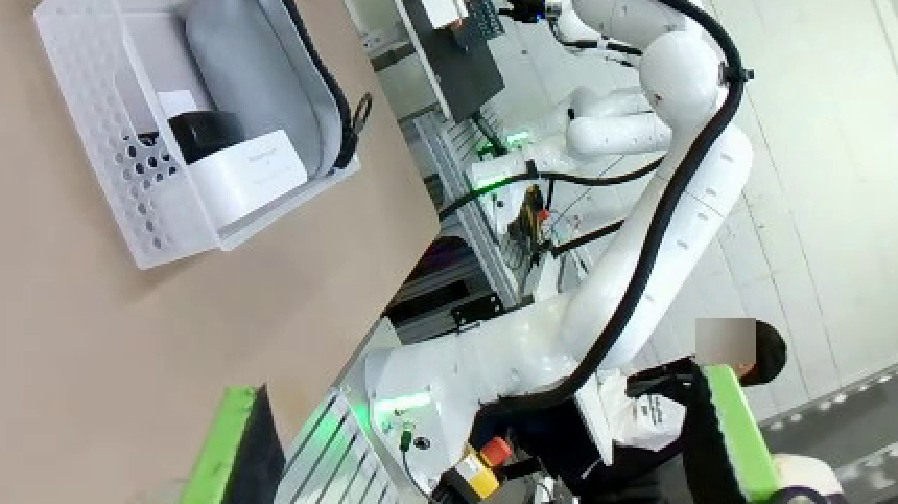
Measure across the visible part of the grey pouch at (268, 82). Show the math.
Physical span ≈ 8.9 cm
Edge pixels: (232, 111), (313, 48)
Apparent span = √((313 - 232)² + (111 - 48)²) = 103 px
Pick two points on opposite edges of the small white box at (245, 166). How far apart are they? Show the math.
Physical span ≈ 4.8 cm
Edge pixels: (234, 144), (265, 206)
Apparent span = √((265 - 234)² + (206 - 144)²) = 69 px
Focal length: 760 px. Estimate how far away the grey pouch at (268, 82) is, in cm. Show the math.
Depth = focal length × physical span / apparent span = 760 × 8.9 / 103 = 65.7 cm
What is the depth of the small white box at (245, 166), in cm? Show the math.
Depth = focal length × physical span / apparent span = 760 × 4.8 / 69 = 52.9 cm
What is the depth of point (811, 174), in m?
3.20
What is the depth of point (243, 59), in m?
0.64
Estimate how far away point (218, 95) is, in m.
0.65
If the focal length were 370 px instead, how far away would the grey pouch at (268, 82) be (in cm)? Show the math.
Depth = focal length × physical span / apparent span = 370 × 8.9 / 103 = 32.0 cm
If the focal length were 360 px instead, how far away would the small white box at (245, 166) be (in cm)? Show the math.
Depth = focal length × physical span / apparent span = 360 × 4.8 / 69 = 25.0 cm
